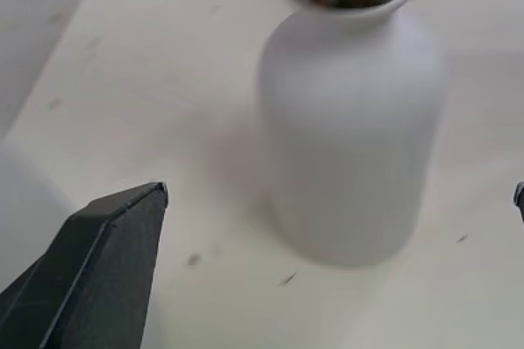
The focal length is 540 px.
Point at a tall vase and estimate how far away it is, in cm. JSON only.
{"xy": [350, 79], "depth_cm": 18.2}
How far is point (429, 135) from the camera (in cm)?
20.8
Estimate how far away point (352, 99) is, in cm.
18.4
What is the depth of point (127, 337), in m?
0.081
